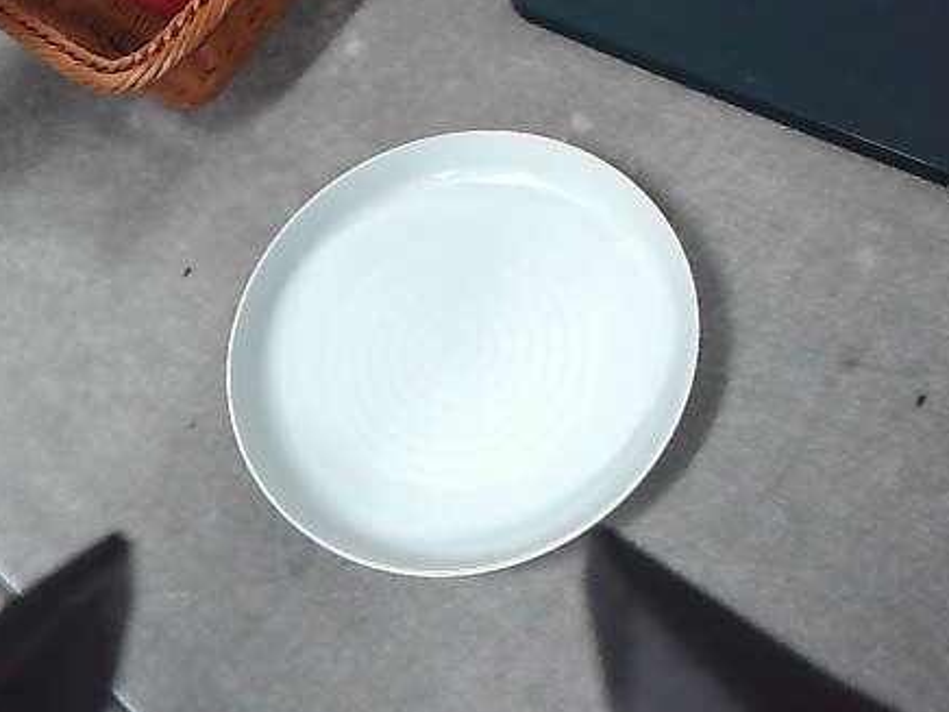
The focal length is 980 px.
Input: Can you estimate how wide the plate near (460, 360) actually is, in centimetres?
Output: 18.4 centimetres
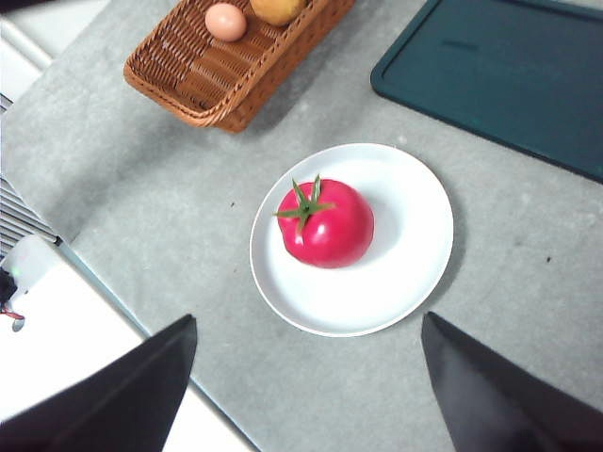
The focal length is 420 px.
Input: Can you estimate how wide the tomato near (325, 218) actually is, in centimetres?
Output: 8.3 centimetres
